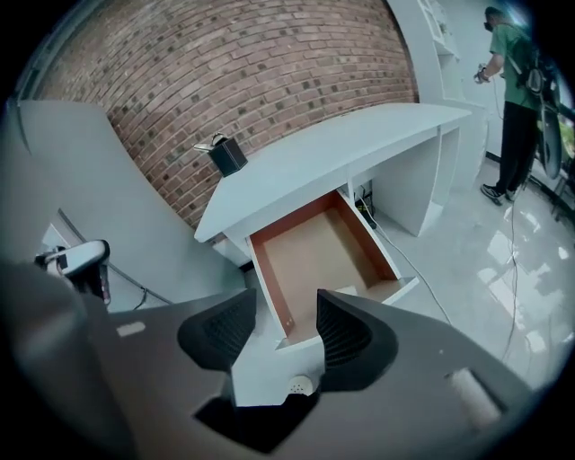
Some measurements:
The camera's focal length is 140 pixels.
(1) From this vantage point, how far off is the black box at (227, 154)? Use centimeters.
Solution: ~43.0 centimeters
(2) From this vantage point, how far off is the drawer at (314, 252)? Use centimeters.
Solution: ~41.9 centimeters
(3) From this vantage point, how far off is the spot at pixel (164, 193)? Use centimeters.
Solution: ~62.1 centimeters
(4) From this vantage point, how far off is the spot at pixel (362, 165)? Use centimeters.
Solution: ~27.3 centimeters
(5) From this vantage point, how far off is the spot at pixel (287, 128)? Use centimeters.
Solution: ~66.2 centimeters
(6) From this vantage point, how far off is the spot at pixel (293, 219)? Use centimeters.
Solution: ~44.2 centimeters
